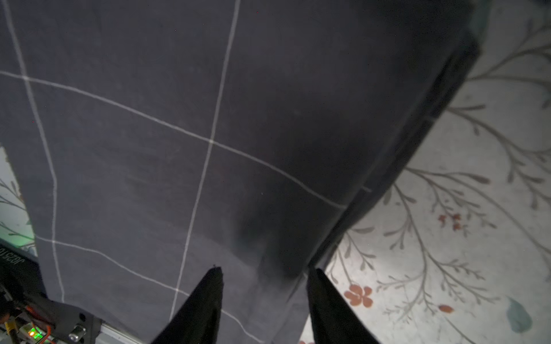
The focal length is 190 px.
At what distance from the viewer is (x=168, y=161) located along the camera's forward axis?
0.094 m

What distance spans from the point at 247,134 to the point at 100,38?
0.067 metres

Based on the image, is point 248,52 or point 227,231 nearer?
point 248,52

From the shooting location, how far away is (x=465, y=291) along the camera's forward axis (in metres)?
0.108

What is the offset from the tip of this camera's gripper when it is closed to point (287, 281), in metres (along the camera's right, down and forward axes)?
(0.010, 0.009, 0.016)

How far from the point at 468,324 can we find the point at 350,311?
0.109m

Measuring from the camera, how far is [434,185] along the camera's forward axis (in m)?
0.094

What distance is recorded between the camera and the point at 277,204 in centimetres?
9.7

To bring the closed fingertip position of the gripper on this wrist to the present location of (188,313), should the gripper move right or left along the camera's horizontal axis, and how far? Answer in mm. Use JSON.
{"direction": "left", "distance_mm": 28}

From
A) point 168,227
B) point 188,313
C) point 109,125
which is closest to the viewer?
point 188,313

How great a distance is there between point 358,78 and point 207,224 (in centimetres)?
9.7

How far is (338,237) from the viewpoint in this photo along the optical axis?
0.099 m

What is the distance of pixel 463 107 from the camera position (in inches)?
3.22

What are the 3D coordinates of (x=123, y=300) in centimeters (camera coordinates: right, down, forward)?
(-10.1, 8.5, 13.4)

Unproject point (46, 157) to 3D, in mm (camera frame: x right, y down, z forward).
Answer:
(-116, -6, 101)

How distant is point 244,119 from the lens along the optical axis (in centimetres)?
8.3

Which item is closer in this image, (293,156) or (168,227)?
(293,156)

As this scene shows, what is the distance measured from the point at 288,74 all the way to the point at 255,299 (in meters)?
0.121

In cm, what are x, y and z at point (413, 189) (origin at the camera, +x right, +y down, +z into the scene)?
(7.2, 0.9, 9.6)

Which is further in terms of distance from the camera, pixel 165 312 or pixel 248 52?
pixel 165 312

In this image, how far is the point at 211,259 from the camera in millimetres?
114

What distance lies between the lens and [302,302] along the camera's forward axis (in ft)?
0.400

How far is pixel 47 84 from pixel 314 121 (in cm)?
11.8

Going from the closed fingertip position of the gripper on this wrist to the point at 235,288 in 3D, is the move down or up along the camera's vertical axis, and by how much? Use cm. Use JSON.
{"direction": "down", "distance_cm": 1.9}

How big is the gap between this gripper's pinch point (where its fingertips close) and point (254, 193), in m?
0.040

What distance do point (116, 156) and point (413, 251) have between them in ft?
0.533

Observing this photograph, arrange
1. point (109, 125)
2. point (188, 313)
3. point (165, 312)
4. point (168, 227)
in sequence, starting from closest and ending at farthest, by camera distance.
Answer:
point (188, 313), point (109, 125), point (168, 227), point (165, 312)
